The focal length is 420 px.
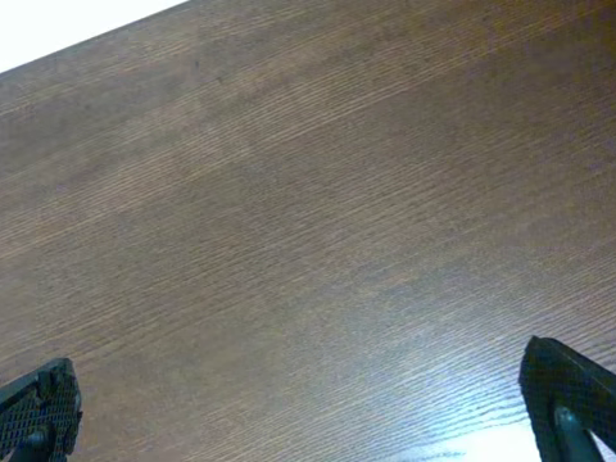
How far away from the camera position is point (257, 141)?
0.336m

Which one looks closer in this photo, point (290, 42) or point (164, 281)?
point (164, 281)

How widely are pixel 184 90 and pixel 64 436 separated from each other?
30.0 cm

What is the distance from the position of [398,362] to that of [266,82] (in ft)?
0.810

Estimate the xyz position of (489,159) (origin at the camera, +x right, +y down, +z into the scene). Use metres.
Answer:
(0.148, -0.058, 0.351)

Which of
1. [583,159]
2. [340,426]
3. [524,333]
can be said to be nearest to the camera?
[340,426]

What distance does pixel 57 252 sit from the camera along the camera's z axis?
30.9 centimetres

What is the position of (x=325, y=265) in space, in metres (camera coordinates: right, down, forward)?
(0.013, 0.026, 0.327)

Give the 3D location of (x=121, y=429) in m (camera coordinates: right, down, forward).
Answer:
(-0.137, 0.146, 0.295)

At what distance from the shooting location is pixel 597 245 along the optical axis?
348 mm

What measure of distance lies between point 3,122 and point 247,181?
20.6cm

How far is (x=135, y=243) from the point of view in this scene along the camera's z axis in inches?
12.42

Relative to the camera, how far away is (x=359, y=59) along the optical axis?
1.163 ft

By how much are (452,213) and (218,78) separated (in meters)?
0.220

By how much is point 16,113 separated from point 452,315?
0.385 metres

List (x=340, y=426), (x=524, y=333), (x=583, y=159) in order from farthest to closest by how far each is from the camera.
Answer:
(x=583, y=159) > (x=524, y=333) > (x=340, y=426)

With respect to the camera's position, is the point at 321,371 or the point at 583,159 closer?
the point at 321,371

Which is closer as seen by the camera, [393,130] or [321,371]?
[321,371]

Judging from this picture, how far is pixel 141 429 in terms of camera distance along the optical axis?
0.297 m

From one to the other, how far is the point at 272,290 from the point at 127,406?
137mm

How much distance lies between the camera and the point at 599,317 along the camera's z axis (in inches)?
13.39

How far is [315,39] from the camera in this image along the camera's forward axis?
35.4cm

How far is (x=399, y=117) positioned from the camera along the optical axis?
350mm
